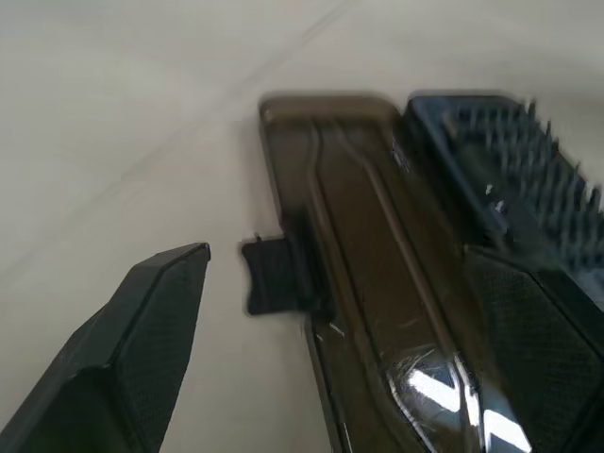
**Depth reading at point (529, 143)?
[1] 7.6 cm [2] 15.7 cm [3] 22.5 cm [4] 10.9 cm**
3

**Depth reading at point (525, 179)?
[1] 38.9 cm [2] 20.6 cm**
2

**Depth reading at point (215, 180)?
[1] 19.7 cm [2] 11.3 cm**
1

**Depth reading at point (273, 404)?
[1] 13.3 cm [2] 27.9 cm**
1

**Depth reading at point (538, 387)?
[1] 4.1 cm [2] 7.0 cm [3] 2.4 cm [4] 12.0 cm**
2

